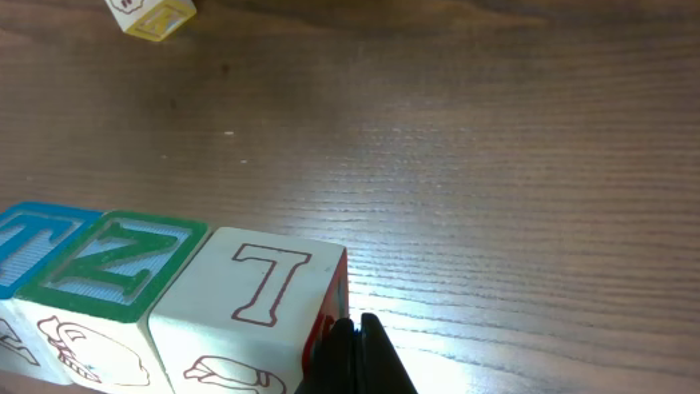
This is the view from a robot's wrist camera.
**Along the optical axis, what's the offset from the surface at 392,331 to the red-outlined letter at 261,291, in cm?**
-15.7 centimetres.

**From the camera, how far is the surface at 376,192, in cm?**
22.8 centimetres.

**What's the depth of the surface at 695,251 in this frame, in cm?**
20.2 centimetres.

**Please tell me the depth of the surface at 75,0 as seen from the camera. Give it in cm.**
24.6 centimetres.

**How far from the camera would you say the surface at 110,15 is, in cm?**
24.3 centimetres.

